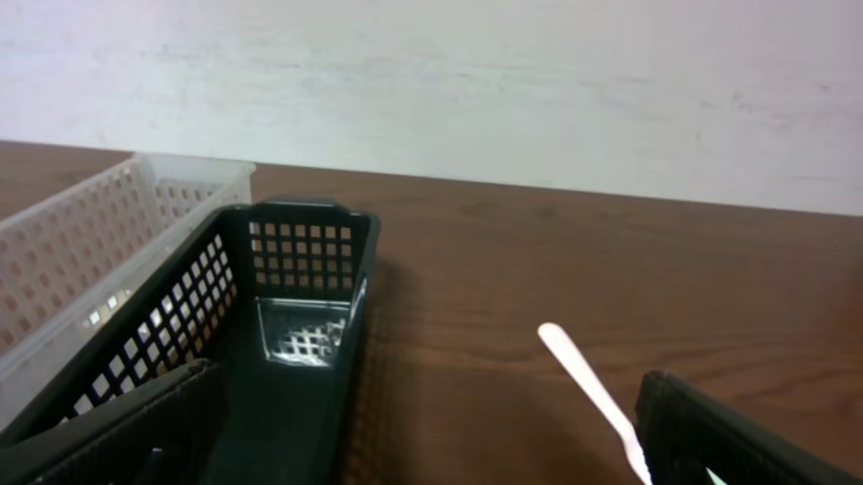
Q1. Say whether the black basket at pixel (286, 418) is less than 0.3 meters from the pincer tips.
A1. Yes

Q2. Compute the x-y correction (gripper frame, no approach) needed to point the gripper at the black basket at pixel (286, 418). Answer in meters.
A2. The in-plane displacement from the gripper axis to the black basket at pixel (286, 418) amounts to 0.092 meters to the left and 0.150 meters down.

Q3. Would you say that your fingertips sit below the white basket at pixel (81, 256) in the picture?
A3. Yes.

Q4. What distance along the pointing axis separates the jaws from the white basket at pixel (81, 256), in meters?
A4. 0.233 meters.

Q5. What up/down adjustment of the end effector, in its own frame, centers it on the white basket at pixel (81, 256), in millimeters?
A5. The TCP, moving up or down in the gripper's frame to center on the white basket at pixel (81, 256), needs to go 83 millimeters down.

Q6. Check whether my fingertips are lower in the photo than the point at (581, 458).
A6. No.

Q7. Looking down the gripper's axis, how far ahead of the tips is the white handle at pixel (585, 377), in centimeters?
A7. Close to 17.8 centimeters.

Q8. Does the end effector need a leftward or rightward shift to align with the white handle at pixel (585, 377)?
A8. Right, no doubt.

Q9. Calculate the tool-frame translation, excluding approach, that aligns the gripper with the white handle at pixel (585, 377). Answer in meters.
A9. Shift 0.115 meters to the right and 0.153 meters down.

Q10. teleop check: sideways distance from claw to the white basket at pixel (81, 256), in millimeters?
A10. Maybe 275 millimeters to the left.

